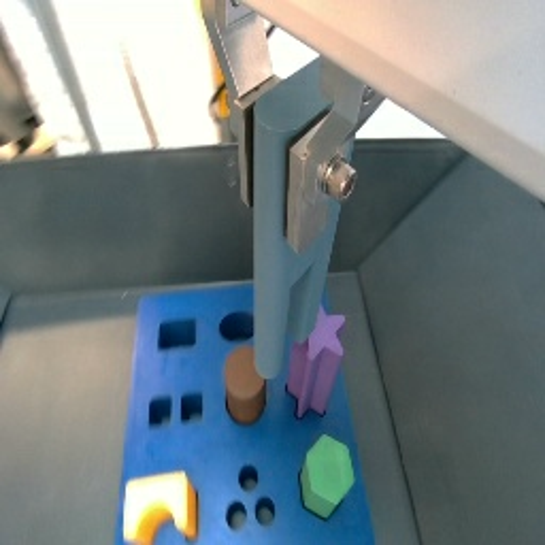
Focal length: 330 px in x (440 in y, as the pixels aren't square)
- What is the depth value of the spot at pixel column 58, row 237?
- Depth: 41.7 cm.
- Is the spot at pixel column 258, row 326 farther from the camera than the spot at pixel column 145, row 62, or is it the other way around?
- It's the spot at pixel column 145, row 62.
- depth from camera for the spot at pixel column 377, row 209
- The depth is 43.9 cm.
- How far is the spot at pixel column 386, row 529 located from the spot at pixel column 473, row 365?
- About 15.5 cm, straight-line.
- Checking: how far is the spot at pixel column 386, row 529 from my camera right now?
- I'd estimate 34.0 cm.
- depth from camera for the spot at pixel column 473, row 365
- 33.6 cm, roughly.
